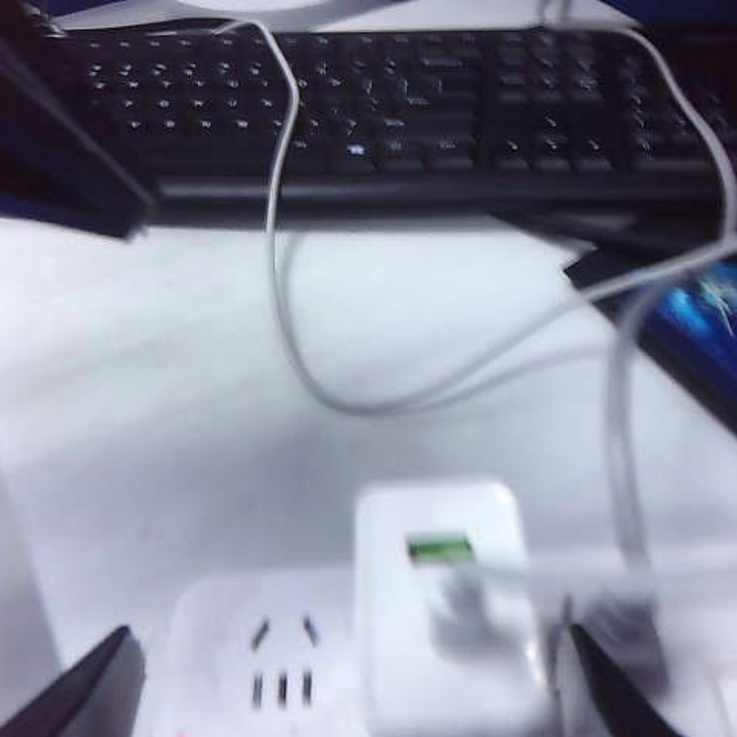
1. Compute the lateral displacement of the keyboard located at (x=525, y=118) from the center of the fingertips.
Right 56 millimeters.
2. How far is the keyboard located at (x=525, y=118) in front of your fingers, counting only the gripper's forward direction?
295 millimeters.
